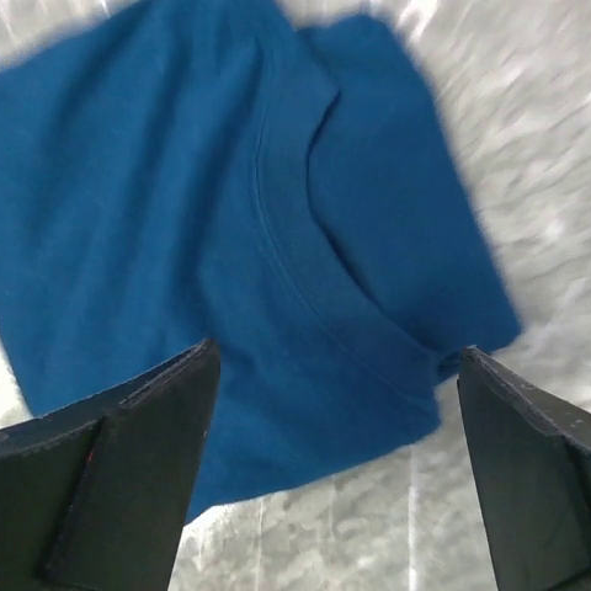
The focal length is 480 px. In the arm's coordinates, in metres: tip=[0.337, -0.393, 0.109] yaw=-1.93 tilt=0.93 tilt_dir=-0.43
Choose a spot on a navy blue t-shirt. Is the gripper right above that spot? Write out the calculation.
Navy blue t-shirt: pixel (201, 169)
Going straight down, the gripper lands at: (329, 345)
Offset right in the picture ≈ -0.057 m
Offset up in the picture ≈ 0.076 m
Picture right, in the arm's axes = (cos(yaw), sin(yaw)) = (cos(-1.93), sin(-1.93)) = (-0.352, -0.936)
Picture up, in the arm's axes = (-sin(yaw), cos(yaw)) = (0.936, -0.352)
Move = offset right × picture right + offset up × picture up = -0.057 × (-0.352, -0.936) + 0.076 × (0.936, -0.352) = (0.091, 0.027) m
Goal = tip + move = (0.337, -0.393) + (0.091, 0.027) = (0.428, -0.366) m
Distance to move = √(0.091² + 0.027²) = 0.095 m
Lined up (within 0.02 m)? 0.095 ≥ 0.02, so no
